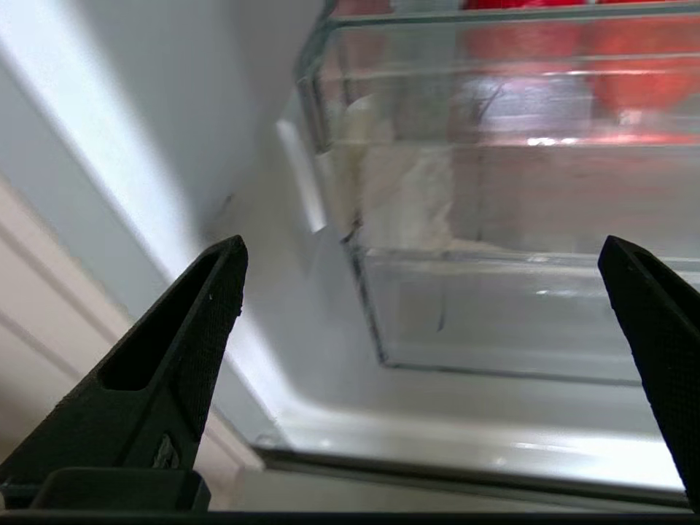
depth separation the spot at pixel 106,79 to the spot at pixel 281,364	92 mm
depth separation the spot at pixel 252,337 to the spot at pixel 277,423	43 mm
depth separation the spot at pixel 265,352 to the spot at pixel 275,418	32 mm
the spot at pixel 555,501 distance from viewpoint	214 mm
